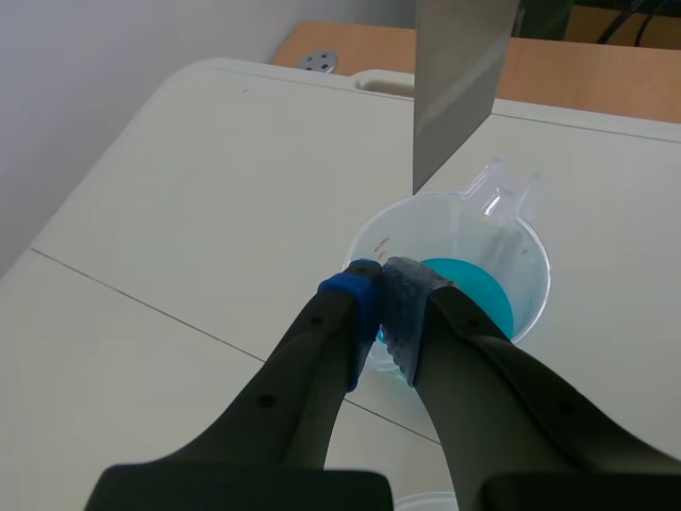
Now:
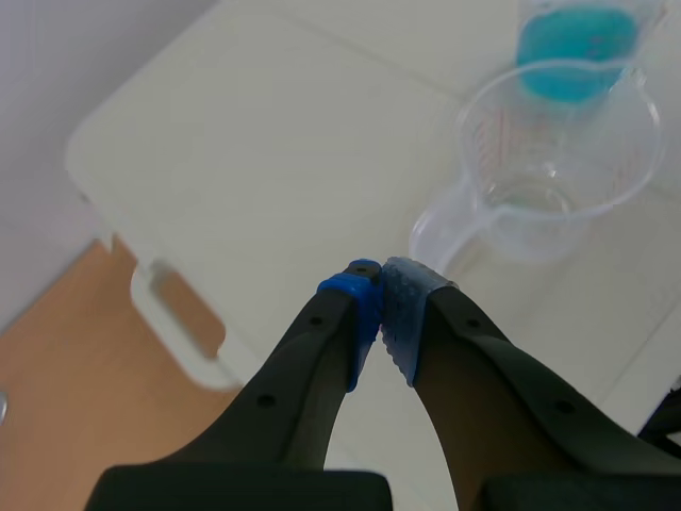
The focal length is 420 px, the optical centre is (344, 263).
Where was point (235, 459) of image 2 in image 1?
on the gripper
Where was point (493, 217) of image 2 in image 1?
out of view
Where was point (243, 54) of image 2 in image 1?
[53, 362]
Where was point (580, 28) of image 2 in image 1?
hidden
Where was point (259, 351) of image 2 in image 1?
out of view
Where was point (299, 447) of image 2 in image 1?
on the gripper
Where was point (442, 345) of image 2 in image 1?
on the gripper
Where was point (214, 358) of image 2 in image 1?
out of view
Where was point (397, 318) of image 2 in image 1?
on the gripper
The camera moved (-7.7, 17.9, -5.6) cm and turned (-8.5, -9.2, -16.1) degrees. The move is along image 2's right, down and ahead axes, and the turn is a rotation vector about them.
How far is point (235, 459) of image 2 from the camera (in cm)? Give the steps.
Same point in image 1: it moves with the camera, so can't triangulate
Depth by eye ~ 5.7 cm
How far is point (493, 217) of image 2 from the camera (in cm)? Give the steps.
Same point in image 1: out of view, so can't triangulate
Depth by eye ~ 27.9 cm
